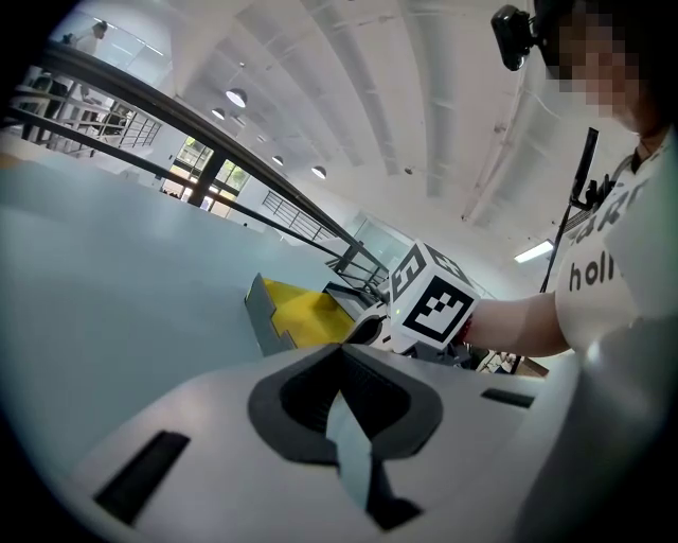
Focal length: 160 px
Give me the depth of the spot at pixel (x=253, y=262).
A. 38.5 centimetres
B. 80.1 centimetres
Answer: A
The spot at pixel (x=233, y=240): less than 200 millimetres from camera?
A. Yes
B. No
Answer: B
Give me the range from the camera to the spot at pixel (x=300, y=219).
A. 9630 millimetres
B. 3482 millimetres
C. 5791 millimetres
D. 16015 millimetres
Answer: C
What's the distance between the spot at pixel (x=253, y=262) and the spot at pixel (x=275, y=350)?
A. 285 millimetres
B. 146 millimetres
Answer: A
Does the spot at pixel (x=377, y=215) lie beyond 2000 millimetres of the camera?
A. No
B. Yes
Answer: B
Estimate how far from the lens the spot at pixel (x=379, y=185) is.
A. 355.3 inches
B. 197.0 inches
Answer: B
